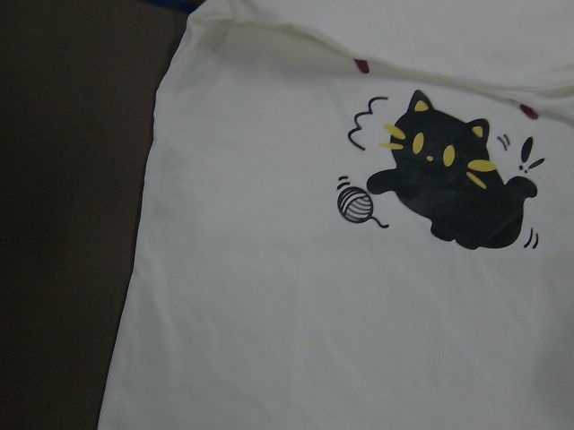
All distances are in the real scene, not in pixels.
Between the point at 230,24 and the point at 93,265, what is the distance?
20.3cm

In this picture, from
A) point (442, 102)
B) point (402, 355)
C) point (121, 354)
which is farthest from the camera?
point (442, 102)

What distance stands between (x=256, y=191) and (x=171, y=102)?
0.088 m

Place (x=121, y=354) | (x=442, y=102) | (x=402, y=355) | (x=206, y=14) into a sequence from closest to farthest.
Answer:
(x=121, y=354) → (x=206, y=14) → (x=402, y=355) → (x=442, y=102)

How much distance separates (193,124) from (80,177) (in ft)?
0.279

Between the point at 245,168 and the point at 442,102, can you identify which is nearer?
the point at 245,168

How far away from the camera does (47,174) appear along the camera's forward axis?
277 mm

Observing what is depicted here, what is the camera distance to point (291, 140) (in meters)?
0.323

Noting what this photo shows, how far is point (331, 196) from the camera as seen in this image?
0.328 metres

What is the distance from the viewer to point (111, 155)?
28.9 cm

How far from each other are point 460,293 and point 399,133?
143 mm

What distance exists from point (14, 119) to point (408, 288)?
1.015 feet

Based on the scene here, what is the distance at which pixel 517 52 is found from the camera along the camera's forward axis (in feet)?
1.272

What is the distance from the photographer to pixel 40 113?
27.8cm

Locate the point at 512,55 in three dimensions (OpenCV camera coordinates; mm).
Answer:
(209, -151, 385)

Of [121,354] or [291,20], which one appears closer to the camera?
[121,354]

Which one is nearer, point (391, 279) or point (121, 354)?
point (121, 354)

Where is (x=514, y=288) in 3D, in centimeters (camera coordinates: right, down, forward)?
(19.8, 6.3, 36.4)

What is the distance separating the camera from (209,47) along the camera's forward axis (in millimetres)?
311

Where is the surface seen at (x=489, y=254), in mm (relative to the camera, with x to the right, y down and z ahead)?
(174, 32, 360)

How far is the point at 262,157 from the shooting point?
31.5 centimetres

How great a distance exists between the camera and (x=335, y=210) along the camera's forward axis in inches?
12.91

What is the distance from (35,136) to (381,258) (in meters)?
0.264
